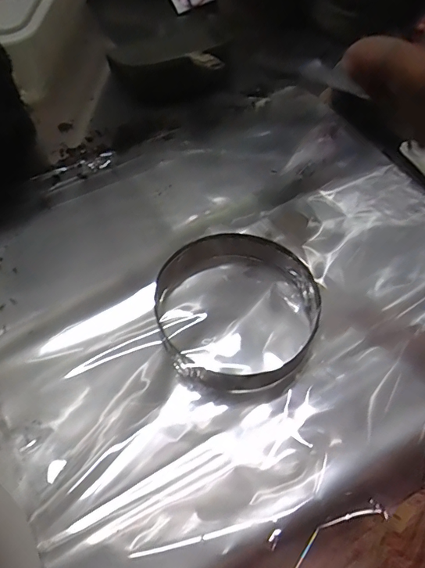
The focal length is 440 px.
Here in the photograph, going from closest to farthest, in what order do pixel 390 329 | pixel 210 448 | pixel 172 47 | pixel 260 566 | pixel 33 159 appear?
pixel 260 566 < pixel 210 448 < pixel 390 329 < pixel 33 159 < pixel 172 47

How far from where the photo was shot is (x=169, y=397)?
0.511 m

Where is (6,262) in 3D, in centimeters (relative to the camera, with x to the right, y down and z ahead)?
(-27.8, -2.9, 59.0)

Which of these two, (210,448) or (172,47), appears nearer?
(210,448)

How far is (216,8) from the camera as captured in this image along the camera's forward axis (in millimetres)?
885

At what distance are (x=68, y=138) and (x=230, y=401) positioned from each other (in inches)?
20.35

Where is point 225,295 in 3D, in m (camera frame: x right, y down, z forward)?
(0.018, 0.016, 0.603)

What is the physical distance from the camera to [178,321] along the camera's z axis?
1.757 ft

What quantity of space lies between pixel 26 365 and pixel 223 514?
27.8cm

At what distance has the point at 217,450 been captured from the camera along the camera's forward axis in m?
0.467

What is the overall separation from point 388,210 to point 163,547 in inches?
19.84

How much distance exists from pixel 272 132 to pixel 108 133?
269 mm

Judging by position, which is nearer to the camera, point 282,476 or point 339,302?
point 282,476

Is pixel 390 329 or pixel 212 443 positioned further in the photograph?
pixel 390 329

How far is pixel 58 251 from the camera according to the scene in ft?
2.019

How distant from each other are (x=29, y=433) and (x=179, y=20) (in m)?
0.891

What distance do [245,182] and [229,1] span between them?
1.441 ft

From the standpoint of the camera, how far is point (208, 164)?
0.680 meters

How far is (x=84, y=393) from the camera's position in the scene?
510mm

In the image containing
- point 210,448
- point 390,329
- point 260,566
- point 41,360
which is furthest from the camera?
point 390,329

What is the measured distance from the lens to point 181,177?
26.05 inches

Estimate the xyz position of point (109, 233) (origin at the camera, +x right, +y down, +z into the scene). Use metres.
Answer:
(-0.148, -0.073, 0.631)

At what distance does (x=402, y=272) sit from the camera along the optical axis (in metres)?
0.584
